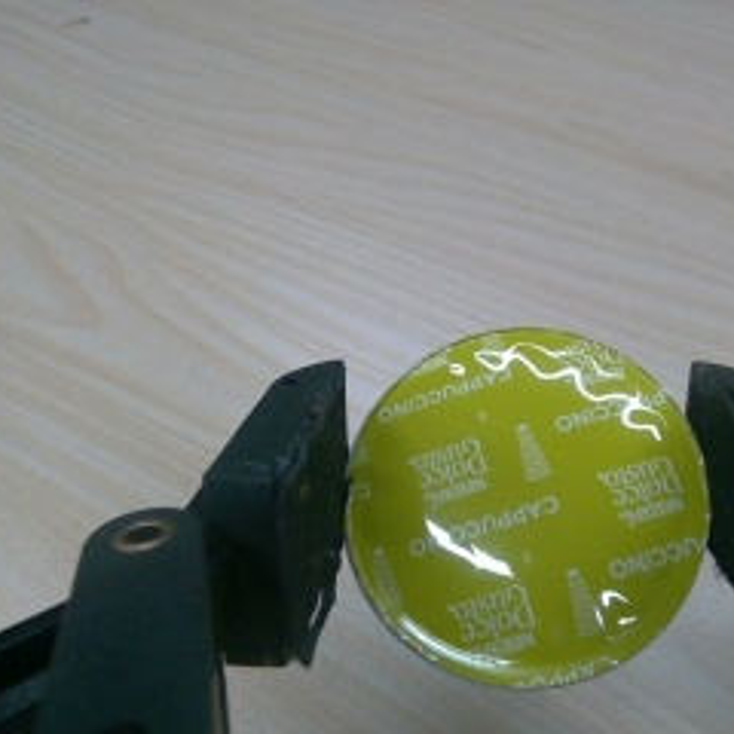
The span of the yellow coffee capsule from edge to edge is 0.044 m.
From the lens, the yellow coffee capsule is about 0.080 m away.
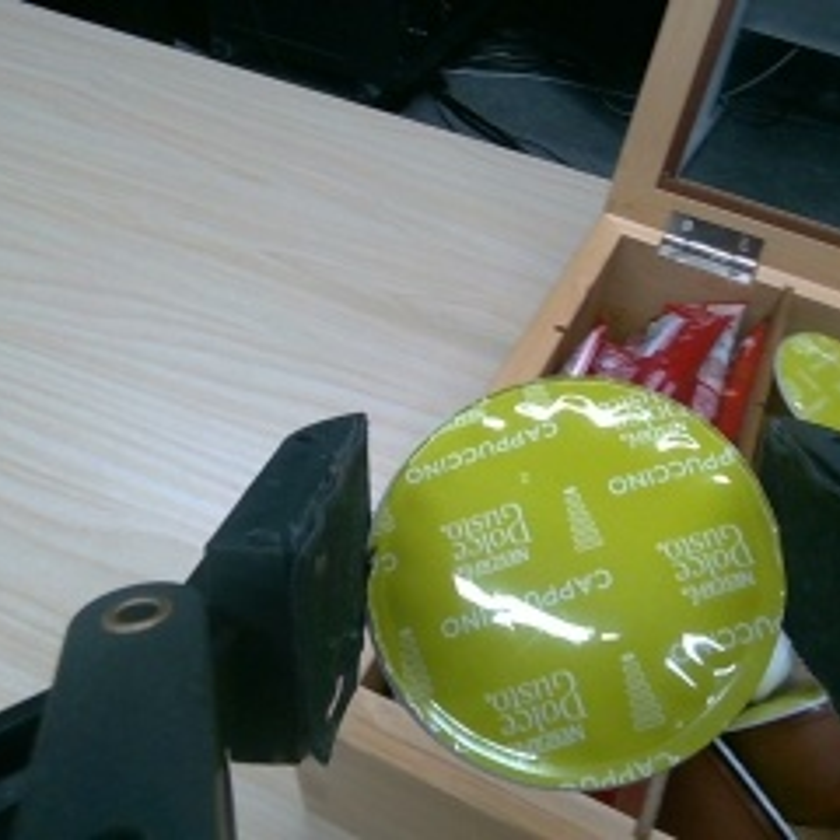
From the lens, the yellow coffee capsule located at (575, 586) is about 0.080 m away.
